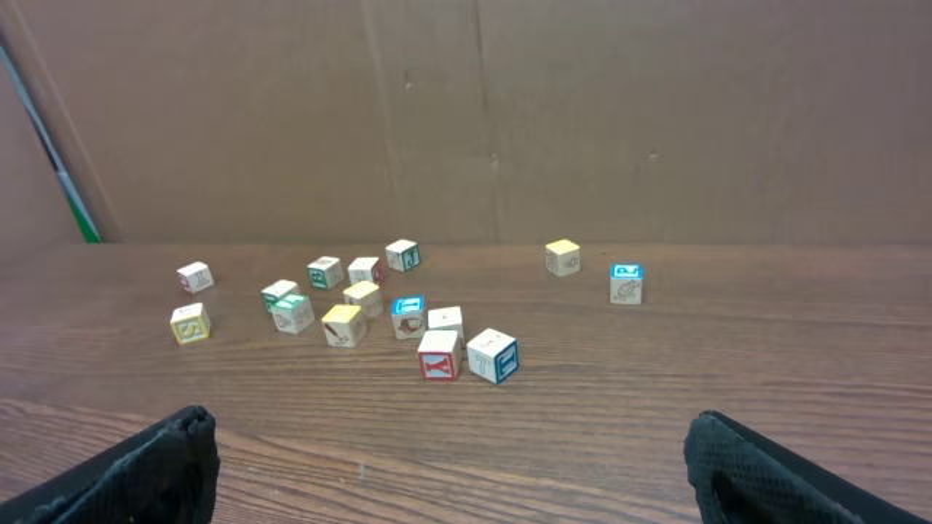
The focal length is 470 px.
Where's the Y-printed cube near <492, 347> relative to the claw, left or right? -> Right.
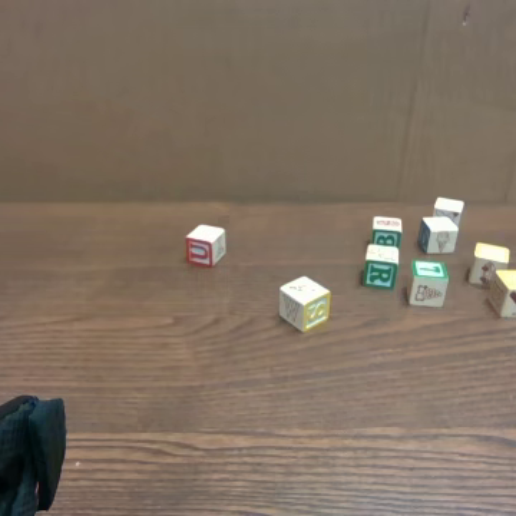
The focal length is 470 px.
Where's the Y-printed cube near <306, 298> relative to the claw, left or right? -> Right.
